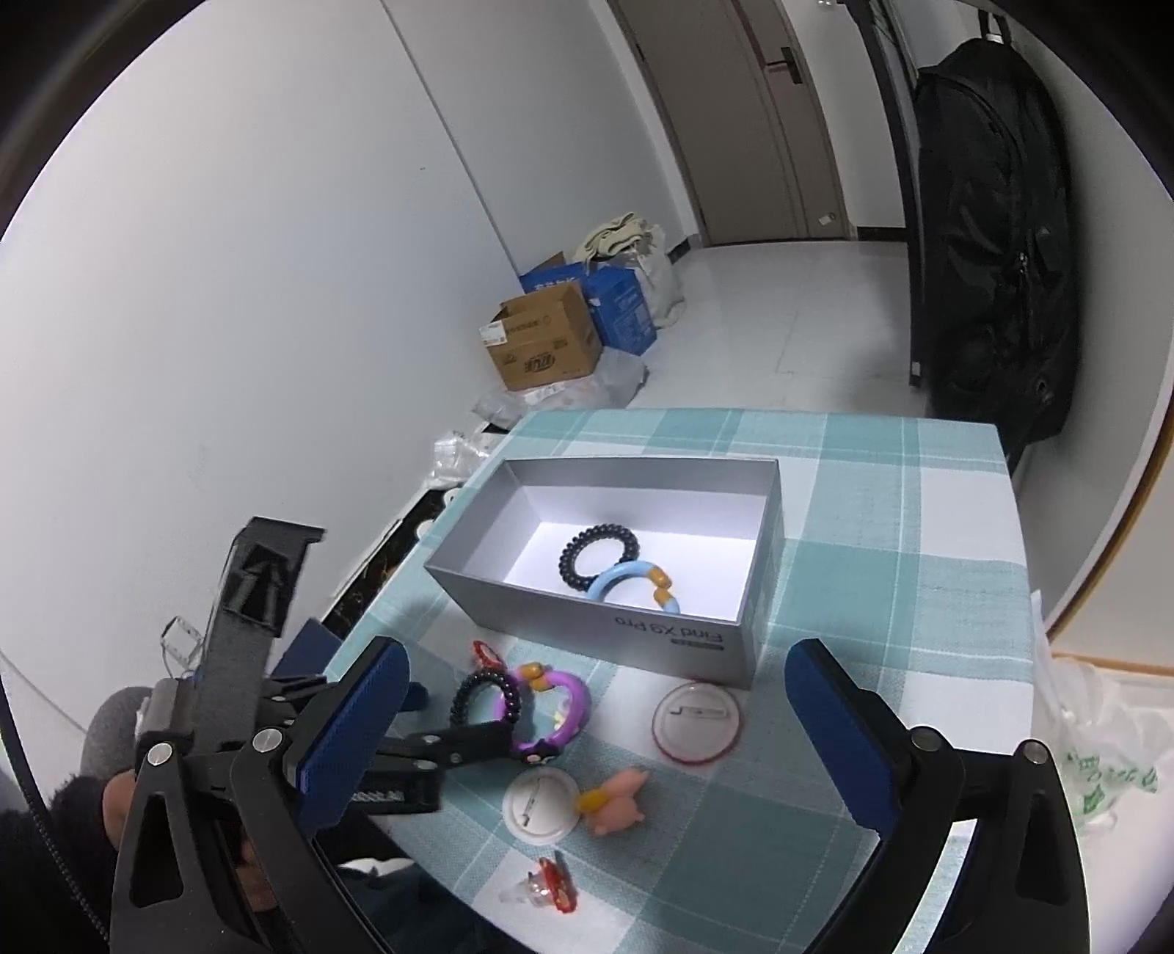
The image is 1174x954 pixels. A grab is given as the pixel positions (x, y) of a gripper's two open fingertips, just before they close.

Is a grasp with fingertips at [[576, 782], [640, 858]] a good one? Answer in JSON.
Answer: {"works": true}

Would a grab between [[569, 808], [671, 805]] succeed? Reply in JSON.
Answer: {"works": true}

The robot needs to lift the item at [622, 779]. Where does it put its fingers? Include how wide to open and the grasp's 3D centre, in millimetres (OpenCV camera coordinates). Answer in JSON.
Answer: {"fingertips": [[594, 773], [661, 834]], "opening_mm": 44, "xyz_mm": [12, 128, 167]}

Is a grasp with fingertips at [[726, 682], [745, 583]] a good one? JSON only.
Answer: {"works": false, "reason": "off_balance"}

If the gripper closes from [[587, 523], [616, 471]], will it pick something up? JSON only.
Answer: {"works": true}

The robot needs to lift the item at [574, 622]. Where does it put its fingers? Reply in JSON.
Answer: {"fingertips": [[593, 683], [613, 592]]}

